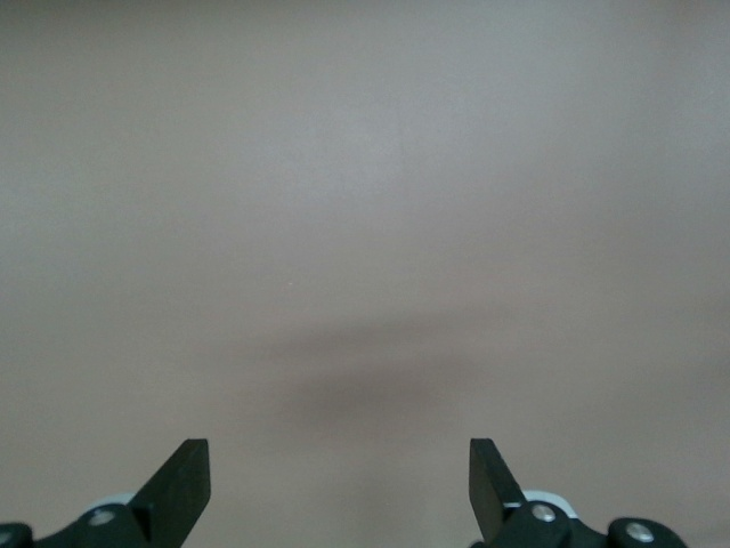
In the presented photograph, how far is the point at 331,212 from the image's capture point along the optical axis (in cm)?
59.2

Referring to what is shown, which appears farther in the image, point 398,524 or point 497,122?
point 398,524

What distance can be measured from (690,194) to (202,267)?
66.5 cm

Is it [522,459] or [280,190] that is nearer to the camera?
[280,190]

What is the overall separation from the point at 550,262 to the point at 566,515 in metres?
0.541

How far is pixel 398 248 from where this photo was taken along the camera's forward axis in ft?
1.962

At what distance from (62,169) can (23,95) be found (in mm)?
103

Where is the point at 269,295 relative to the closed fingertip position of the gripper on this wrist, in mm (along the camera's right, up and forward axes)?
(-125, 40, 444)

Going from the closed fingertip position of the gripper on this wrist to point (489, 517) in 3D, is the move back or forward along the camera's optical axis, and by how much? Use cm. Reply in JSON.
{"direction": "back", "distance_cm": 3.6}

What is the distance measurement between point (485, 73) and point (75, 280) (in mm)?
617

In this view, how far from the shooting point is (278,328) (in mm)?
614

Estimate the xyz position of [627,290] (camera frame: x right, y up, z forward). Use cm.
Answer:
(35.6, -1.6, 60.3)

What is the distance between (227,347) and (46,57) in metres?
0.443

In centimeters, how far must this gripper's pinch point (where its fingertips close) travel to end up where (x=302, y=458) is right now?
52.2

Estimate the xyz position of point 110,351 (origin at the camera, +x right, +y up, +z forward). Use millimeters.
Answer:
(-365, -102, 619)

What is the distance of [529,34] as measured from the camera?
560 mm

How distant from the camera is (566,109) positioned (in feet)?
1.876

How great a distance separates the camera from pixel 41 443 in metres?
0.638

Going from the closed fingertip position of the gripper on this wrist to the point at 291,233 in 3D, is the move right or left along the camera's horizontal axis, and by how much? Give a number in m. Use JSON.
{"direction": "left", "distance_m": 0.094}

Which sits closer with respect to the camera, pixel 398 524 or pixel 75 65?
pixel 75 65

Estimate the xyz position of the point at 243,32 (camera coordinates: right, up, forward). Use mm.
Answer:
(-160, 315, 561)

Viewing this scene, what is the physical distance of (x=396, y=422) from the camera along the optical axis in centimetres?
63.1

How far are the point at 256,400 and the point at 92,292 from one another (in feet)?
0.887

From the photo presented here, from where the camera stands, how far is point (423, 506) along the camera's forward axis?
0.648 meters

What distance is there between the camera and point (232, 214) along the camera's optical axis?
1.946 feet
